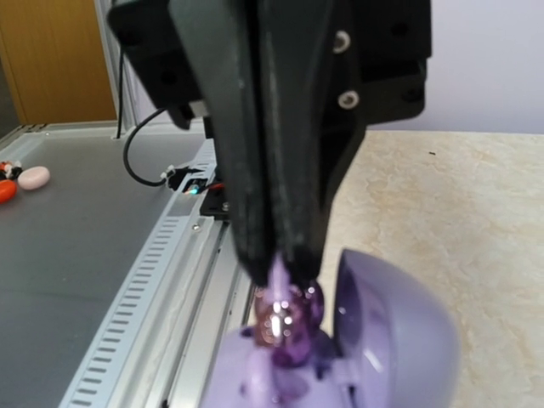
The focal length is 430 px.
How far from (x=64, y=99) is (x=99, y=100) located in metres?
0.130

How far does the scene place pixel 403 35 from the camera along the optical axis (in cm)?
13.2

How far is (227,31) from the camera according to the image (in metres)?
0.102

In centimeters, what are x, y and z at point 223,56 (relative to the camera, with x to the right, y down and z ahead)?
(-1.0, -3.5, 10.1)

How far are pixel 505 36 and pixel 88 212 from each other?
70.1 centimetres

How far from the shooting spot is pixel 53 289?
1.374 ft

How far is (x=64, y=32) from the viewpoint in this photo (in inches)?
46.06

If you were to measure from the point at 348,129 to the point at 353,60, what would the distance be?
0.075ft

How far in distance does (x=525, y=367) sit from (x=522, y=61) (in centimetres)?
56.6

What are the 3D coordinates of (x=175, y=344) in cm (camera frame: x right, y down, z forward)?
(-7.8, 11.8, 35.2)

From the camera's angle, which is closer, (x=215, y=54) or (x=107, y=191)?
(x=215, y=54)

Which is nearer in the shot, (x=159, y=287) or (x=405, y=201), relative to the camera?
(x=159, y=287)

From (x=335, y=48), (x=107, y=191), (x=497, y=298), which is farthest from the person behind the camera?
(x=107, y=191)

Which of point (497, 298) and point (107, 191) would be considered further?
point (107, 191)

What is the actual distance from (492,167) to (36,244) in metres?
0.621

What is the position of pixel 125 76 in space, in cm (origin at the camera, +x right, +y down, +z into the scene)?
(-25.5, -23.0, 74.0)

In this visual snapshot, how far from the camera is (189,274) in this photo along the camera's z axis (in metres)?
0.429

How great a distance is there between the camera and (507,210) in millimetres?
487

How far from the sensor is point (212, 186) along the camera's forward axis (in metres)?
0.560

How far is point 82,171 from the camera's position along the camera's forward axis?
0.650 m

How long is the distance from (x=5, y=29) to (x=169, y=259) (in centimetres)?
120.6

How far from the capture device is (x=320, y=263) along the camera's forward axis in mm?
90

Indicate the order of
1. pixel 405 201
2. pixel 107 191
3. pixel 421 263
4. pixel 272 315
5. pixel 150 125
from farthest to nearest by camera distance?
1. pixel 150 125
2. pixel 107 191
3. pixel 405 201
4. pixel 421 263
5. pixel 272 315
